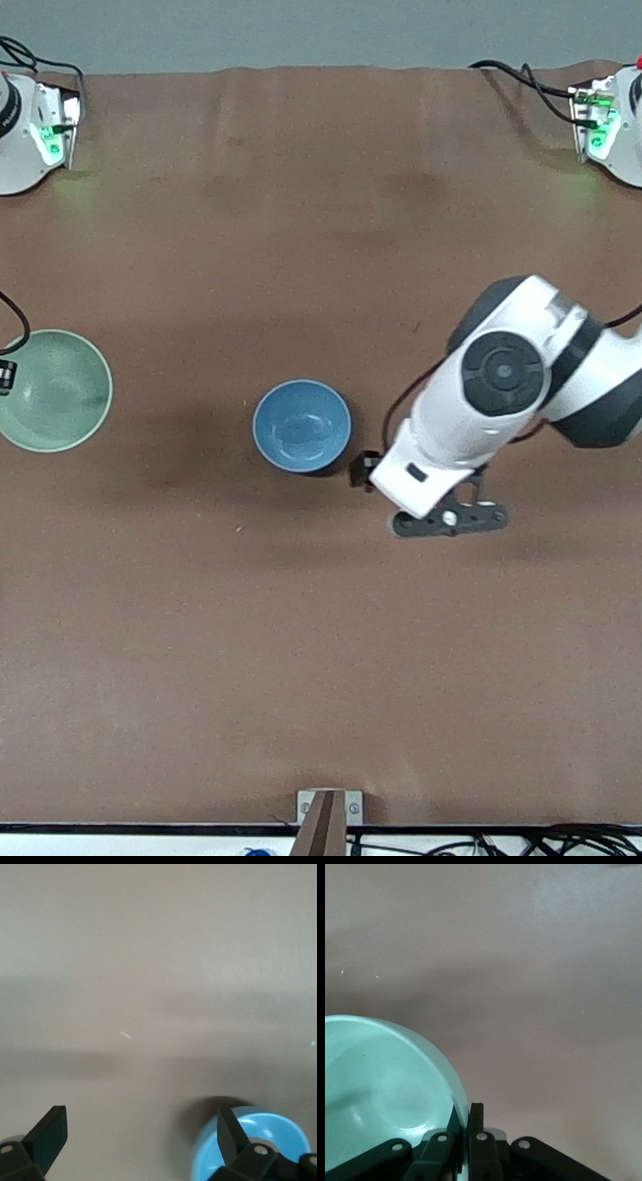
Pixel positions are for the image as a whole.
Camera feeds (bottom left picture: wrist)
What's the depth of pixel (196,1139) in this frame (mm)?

Close to 318 mm.

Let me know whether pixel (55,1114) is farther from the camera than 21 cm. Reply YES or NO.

NO

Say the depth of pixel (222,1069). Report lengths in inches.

Its depth is about 12.1 in.

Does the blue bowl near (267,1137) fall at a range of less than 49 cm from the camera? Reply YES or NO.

YES

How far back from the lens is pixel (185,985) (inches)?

11.2 in.

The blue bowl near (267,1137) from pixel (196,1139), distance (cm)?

Estimated: 8.4 cm.

